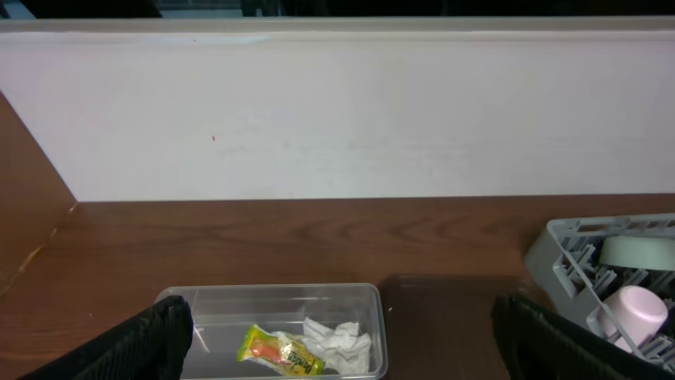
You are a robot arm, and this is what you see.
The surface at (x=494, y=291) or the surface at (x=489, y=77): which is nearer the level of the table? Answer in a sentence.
Of the surface at (x=494, y=291) and the surface at (x=489, y=77), the surface at (x=494, y=291) is lower.
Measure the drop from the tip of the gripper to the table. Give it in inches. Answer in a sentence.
To bring its tips level with the table, the hand must descend 17.8 in.
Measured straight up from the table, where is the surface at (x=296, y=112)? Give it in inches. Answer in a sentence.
Measured up from the table, the surface at (x=296, y=112) is at 8.8 in.
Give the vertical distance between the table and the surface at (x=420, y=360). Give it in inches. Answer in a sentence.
The surface at (x=420, y=360) is 0.0 in above the table.
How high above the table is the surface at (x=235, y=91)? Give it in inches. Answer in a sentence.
Relative to the table, the height of the surface at (x=235, y=91) is 10.6 in.
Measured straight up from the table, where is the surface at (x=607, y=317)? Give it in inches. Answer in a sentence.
Relative to the table, the height of the surface at (x=607, y=317) is 3.5 in.
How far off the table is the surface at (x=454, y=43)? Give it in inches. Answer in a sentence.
Measured up from the table, the surface at (x=454, y=43) is at 13.7 in.
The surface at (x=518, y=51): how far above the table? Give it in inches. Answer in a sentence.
The surface at (x=518, y=51) is 13.2 in above the table.
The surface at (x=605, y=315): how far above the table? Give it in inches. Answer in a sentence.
The surface at (x=605, y=315) is 3.4 in above the table.
